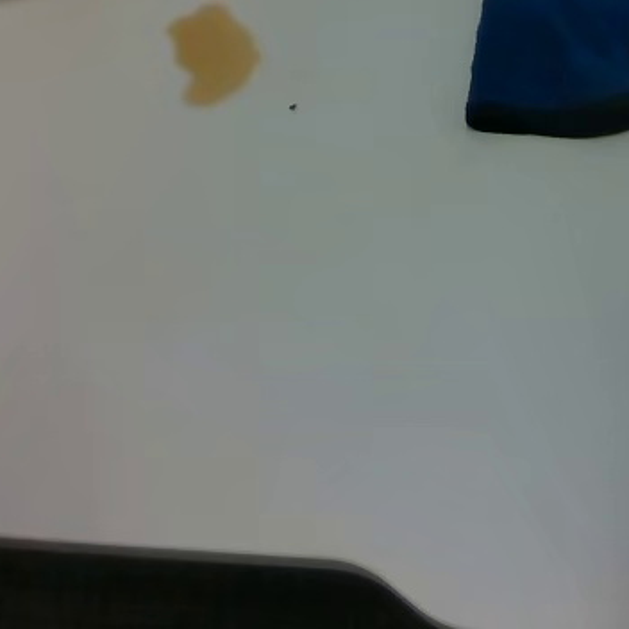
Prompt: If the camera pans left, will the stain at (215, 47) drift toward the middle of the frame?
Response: yes

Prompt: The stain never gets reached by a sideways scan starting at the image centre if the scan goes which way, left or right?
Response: right

